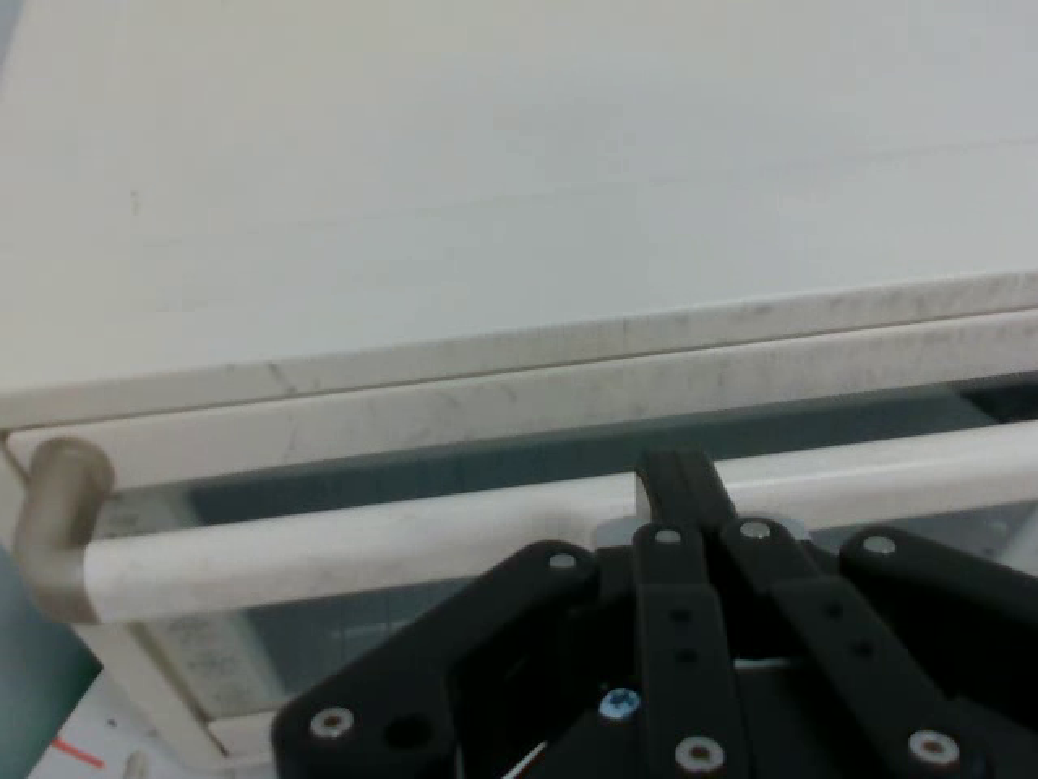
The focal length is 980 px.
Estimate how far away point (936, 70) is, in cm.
32.3
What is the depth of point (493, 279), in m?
0.261
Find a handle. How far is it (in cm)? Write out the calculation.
Pixel: (70, 471)
Edges: (52, 617), (71, 438)
Apparent size = sqrt((71 - 52)**2 + (617 - 438)**2) = 180 px
Physical size ~ 4.5 cm
Depth = focal length * physical size / apparent size = 980 * 4.5 / 180 = 24.5 cm
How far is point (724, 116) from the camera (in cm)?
30.7
